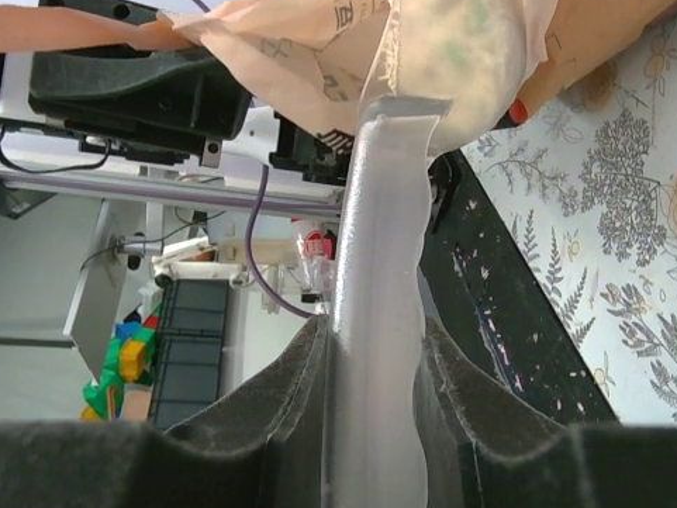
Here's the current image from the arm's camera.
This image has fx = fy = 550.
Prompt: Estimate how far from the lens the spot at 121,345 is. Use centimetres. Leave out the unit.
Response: 285.2

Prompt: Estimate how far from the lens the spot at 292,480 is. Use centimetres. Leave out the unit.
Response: 7.4

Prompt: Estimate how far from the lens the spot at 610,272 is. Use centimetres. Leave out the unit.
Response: 27.2

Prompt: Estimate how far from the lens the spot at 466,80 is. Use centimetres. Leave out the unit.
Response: 15.2

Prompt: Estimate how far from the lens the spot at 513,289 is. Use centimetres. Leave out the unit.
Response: 37.4

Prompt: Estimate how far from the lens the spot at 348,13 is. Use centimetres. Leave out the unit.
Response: 21.2

